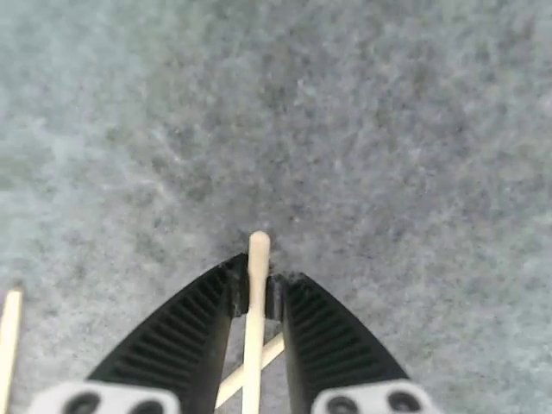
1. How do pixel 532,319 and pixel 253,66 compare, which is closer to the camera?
pixel 253,66
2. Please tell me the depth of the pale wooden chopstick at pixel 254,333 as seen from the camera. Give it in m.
about 0.131 m
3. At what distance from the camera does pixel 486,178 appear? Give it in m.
about 0.109 m
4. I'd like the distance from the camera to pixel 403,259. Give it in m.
about 0.120 m
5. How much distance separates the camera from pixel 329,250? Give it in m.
about 0.120 m
